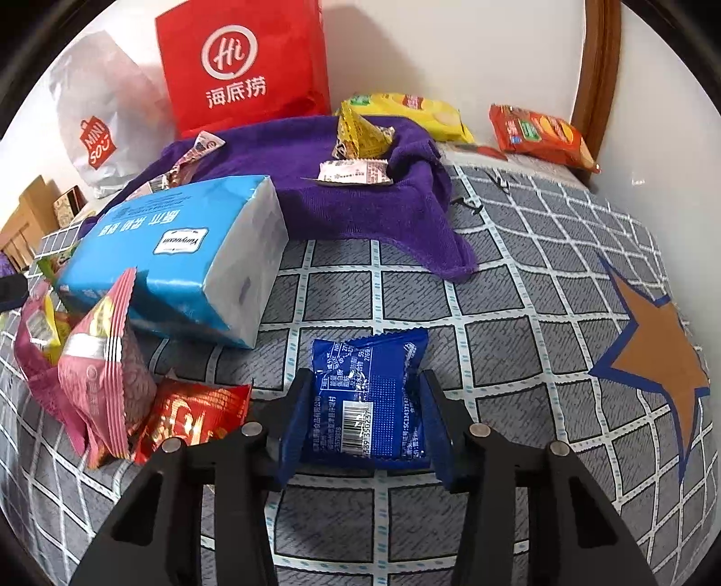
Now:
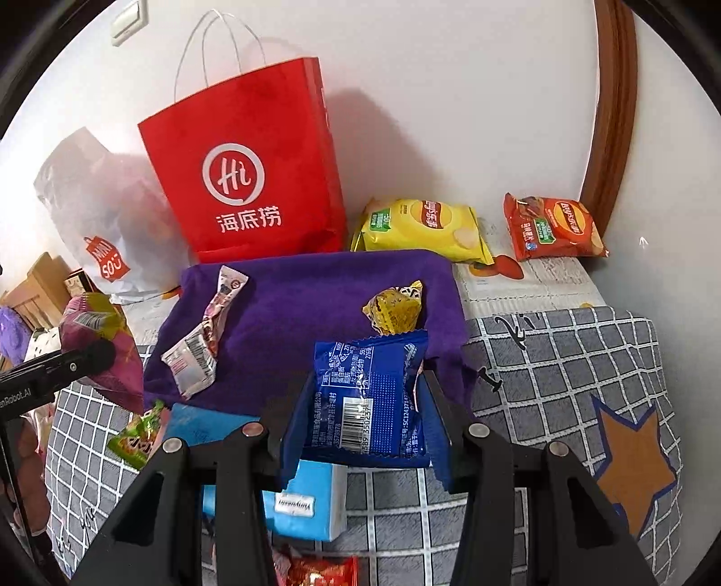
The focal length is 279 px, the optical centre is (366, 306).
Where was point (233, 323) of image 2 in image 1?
[200, 176]
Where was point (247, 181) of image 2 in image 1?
[240, 56]
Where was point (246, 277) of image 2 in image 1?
[222, 141]
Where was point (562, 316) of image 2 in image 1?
[550, 185]
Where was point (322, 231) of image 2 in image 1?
[302, 99]
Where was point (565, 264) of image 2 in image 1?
[553, 167]
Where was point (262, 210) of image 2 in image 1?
[250, 81]
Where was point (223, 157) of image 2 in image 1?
[223, 37]
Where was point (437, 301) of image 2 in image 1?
[409, 139]
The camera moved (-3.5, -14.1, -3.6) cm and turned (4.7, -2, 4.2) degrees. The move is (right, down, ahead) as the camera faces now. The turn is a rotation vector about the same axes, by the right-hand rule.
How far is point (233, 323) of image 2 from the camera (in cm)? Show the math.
Match in image 1: (200, 176)
Lens distortion: too large to triangulate
Depth ≈ 31.7 cm
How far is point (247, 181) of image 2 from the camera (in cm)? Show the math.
Match in image 1: (240, 56)
Lens distortion: too large to triangulate
Depth ≈ 28.2 cm
